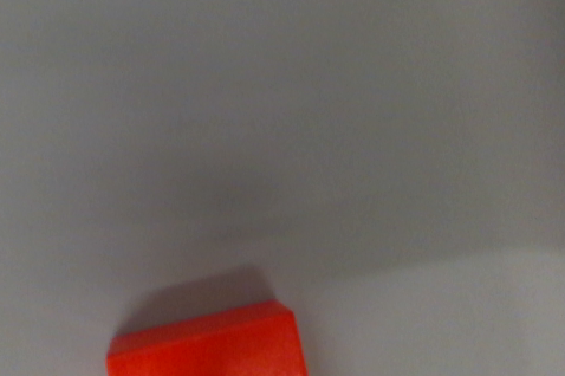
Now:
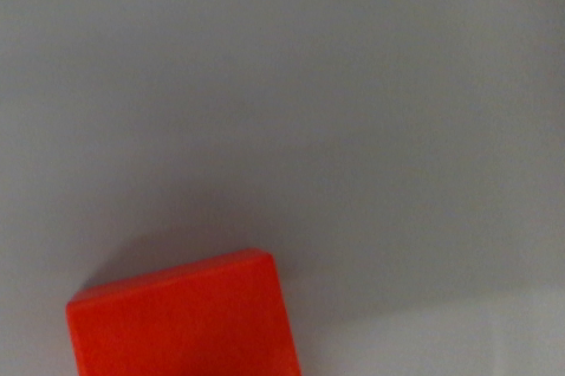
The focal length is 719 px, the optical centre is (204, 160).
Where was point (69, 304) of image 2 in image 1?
[108, 355]
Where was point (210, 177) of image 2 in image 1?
[234, 234]
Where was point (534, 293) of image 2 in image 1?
[529, 343]
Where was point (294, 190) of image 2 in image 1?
[311, 247]
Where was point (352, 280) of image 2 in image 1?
[363, 330]
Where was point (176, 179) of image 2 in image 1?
[203, 235]
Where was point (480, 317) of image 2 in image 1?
[479, 365]
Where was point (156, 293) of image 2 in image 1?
[187, 346]
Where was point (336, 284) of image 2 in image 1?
[348, 333]
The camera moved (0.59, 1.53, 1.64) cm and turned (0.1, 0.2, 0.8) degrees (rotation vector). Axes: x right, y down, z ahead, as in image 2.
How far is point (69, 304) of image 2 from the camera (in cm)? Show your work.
In image 1: (108, 355)
Lens distortion: small
Without the rotation = (108, 355) rotated by (-0.1, -0.2, -0.8) degrees = (108, 358)
Parallax in y = 358 − 304 = 54 px
Pixels from centre = 358 − 160 = 198 px
Depth = (focal length × move down − pixels from centre × move ahead) / parallax = (719 × 1.53 − 198 × 1.64) / 54 = (1100.07 − 324.72) / 54 = 775.35 / 54 = 14.4 cm
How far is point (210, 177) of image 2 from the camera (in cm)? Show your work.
In image 1: (234, 234)
Lens distortion: small
Without the rotation = (234, 234) rotated by (-0.1, -0.2, -0.8) degrees = (233, 235)
Parallax in y = 235 − 177 = 58 px
Pixels from centre = 235 − 160 = 75 px
Depth = (focal length × move down − pixels from centre × move ahead) / parallax = (719 × 1.53 − 75 × 1.64) / 58 = (1100.07 − 123) / 58 = 977.07 / 58 = 16.8 cm
